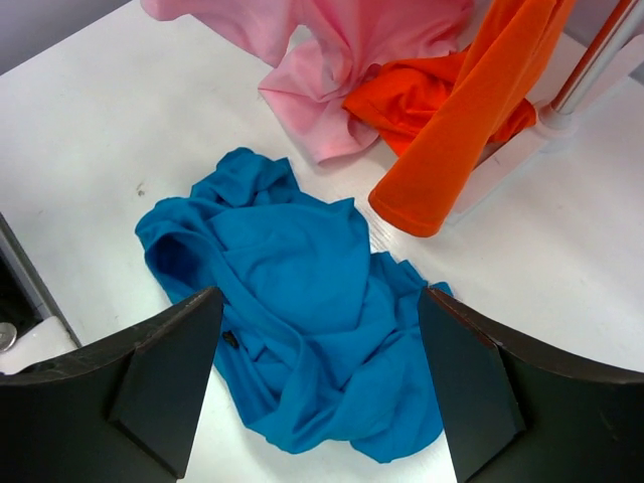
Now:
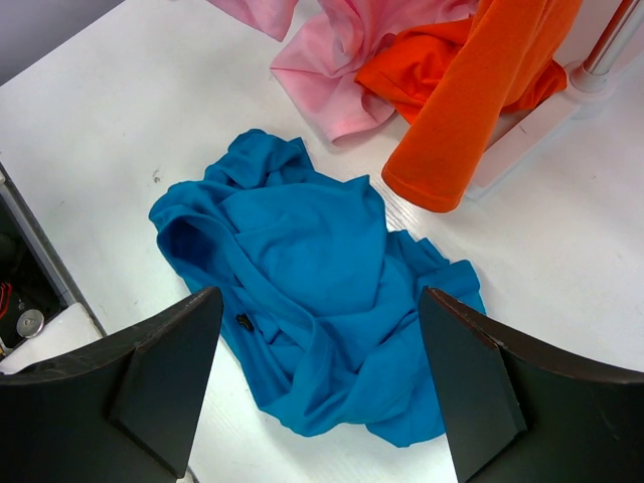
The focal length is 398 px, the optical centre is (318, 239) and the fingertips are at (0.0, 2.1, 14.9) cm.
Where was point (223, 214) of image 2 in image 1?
[212, 232]
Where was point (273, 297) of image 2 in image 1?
[260, 314]
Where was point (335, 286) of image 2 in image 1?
[321, 305]
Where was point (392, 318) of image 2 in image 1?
[376, 337]
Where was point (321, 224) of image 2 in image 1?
[308, 244]
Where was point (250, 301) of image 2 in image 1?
[236, 318]
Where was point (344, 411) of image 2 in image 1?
[331, 428]
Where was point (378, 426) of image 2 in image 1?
[362, 442]
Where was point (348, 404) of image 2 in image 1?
[335, 421]
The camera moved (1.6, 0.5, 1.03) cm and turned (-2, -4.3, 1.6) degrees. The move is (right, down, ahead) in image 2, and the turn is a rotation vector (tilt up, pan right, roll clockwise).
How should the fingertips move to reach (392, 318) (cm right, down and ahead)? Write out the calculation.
In image 1: (376, 337)
Lens distortion: small
With the camera's turn undone = (376, 337) rotated by (2, 4.3, -1.6) degrees = (409, 322)
Shift in x = 409 - 392 = 17 px
Pixels from centre = 409 - 318 = 91 px
Depth = (focal length * move right - pixels from centre * move ahead) / shift = (398 * 1.6 - 91 * 1.03) / 17 = (636.8 - 93.73) / 17 = 543.07 / 17 = 31.9 cm
Right of the camera = (x - centre x) * depth / focal length = (392 - 318) * 31.9 / 398 = 5.9 cm
Down from the camera = (y - centre y) * depth / focal length = (318 - 239) * 31.9 / 398 = 6.3 cm
From the fingertips = (right, down, depth) - fingertips = (5.9, 6.3, 31.9) - (0.0, 2.1, 14.9) = (5.9, 4.2, 17.0) cm
Would the fingertips close on that exact spot? no
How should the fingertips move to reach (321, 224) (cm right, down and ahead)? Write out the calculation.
In image 1: (308, 244)
Lens distortion: small
With the camera's turn undone = (308, 244) rotated by (2, 4.3, -1.6) degrees = (338, 230)
Shift in x = 338 - 321 = 17 px
Pixels from centre = 338 - 318 = 20 px
Depth = (focal length * move right - pixels from centre * move ahead) / shift = (398 * 1.6 - 20 * 1.03) / 17 = (636.8 - 20.6) / 17 = 616.2 / 17 = 36.2 cm
Right of the camera = (x - centre x) * depth / focal length = (321 - 318) * 36.2 / 398 = 0.3 cm
Down from the camera = (y - centre y) * depth / focal length = (224 - 239) * 36.2 / 398 = -1.4 cm
From the fingertips = (right, down, depth) - fingertips = (0.3, -1.4, 36.2) - (0.0, 2.1, 14.9) = (0.3, -3.5, 21.3) cm
Would the fingertips close on that exact spot? no
